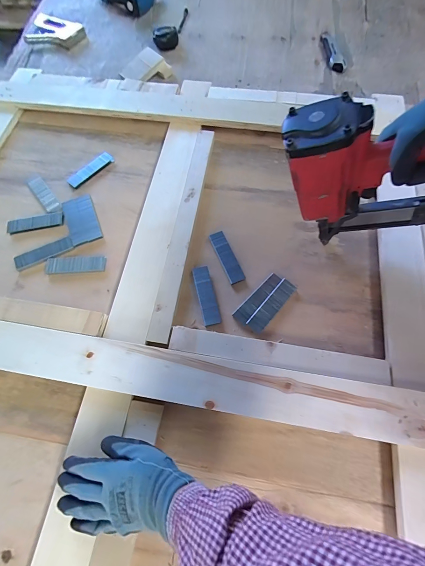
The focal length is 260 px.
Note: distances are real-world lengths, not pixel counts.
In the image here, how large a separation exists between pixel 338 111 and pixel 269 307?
280 mm

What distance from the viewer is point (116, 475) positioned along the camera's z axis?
0.302 meters

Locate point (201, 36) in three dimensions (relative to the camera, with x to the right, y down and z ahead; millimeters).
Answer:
(-32, -702, 748)

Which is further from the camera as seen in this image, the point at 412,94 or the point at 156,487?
the point at 412,94

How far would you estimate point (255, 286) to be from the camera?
1.522 feet

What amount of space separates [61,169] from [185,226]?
0.320 meters

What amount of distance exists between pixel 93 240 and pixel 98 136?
27.5 centimetres

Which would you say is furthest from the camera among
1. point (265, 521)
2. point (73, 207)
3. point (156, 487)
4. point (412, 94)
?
point (412, 94)

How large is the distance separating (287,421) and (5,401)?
1.400ft

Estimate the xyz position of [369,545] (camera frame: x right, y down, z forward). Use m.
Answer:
(0.098, 0.164, 0.164)

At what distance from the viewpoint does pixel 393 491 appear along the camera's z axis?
0.357m

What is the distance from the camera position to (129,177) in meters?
0.558

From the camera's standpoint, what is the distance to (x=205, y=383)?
0.377m

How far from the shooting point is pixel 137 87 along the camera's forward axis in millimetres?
611

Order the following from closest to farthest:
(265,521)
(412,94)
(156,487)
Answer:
(265,521) < (156,487) < (412,94)

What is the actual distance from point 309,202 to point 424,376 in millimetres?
312

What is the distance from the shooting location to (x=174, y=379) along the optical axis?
38.1cm

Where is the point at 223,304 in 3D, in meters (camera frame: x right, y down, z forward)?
(0.019, 0.037, 0.454)

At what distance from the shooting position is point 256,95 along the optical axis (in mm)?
588

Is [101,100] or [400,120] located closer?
[400,120]

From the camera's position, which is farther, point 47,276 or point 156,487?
point 47,276

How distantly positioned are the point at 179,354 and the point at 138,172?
395mm

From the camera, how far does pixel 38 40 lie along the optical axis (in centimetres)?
75.2
